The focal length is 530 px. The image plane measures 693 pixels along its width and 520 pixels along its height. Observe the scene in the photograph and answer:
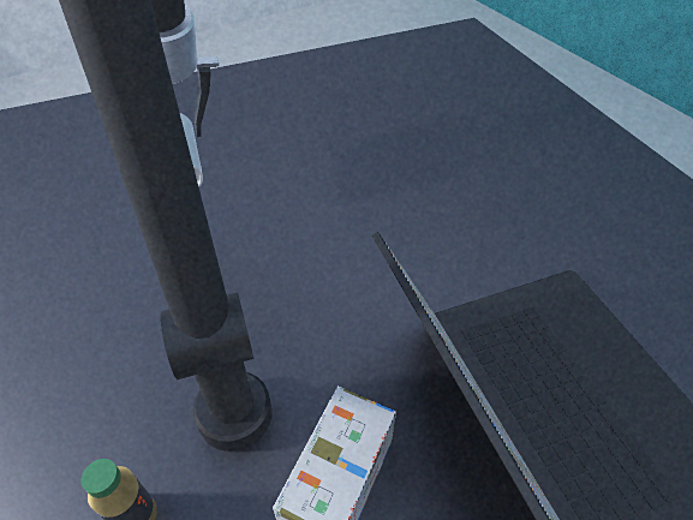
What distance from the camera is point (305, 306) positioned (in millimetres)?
729

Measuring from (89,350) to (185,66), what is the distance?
0.381 metres

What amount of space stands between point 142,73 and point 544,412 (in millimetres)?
545

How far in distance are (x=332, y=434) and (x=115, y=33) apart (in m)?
0.397

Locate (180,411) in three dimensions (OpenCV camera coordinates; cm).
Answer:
(-19.7, 18.0, 62.5)

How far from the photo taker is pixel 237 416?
0.571m

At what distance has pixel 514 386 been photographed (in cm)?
63.7

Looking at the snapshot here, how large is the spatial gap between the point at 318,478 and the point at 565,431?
29.1cm

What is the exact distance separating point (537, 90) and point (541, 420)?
2.502 ft

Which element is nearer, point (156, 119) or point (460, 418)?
point (156, 119)

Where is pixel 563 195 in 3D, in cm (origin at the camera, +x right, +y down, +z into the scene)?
(36.6, -10.9, 88.8)

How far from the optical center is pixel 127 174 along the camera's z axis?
0.359 metres

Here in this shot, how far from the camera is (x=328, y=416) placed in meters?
0.538

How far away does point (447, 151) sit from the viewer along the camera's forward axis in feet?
3.174

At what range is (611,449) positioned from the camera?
585 millimetres

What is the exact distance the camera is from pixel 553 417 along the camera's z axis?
0.610 m

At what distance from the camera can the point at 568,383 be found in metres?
0.640

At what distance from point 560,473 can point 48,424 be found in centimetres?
58.0

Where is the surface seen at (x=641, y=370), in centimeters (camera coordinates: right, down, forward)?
(36.4, 13.6, 65.3)
